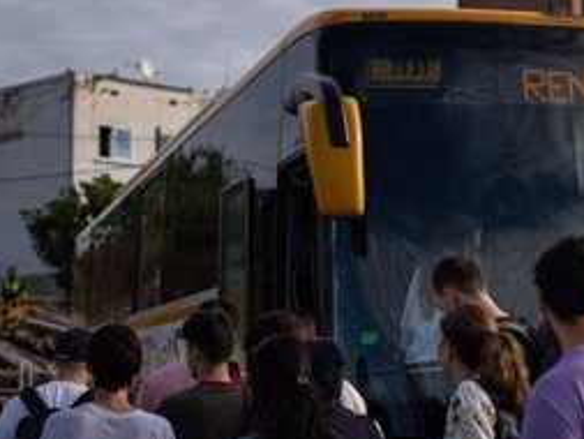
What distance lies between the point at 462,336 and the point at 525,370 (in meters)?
0.29

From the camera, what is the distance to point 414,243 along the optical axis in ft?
23.5

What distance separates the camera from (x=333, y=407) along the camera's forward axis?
5.05 meters

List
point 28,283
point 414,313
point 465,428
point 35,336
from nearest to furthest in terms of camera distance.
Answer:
point 465,428 < point 414,313 < point 35,336 < point 28,283

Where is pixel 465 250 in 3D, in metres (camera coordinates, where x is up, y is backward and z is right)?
(-0.16, -7.16, 0.89)

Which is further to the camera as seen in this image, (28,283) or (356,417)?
(28,283)

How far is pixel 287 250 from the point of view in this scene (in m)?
7.64

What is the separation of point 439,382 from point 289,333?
1.77m

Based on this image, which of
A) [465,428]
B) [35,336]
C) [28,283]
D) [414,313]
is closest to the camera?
[465,428]

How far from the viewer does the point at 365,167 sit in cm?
733

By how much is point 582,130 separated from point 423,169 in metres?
0.96

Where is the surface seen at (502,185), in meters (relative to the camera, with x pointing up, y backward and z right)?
(0.18, -7.36, 1.11)

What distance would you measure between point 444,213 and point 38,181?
58995 mm

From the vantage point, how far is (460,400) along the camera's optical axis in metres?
4.47

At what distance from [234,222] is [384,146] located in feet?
6.56

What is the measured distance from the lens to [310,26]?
7.91 metres

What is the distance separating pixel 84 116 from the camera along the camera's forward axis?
64.4 metres

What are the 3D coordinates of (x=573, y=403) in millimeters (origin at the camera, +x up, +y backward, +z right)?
(-486, -3625, 744)

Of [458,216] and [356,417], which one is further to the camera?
[458,216]

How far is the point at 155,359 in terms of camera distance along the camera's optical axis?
12252 millimetres

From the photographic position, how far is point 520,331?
487 centimetres

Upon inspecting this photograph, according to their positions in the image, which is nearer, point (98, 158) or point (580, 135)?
point (580, 135)

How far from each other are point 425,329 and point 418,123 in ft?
3.90
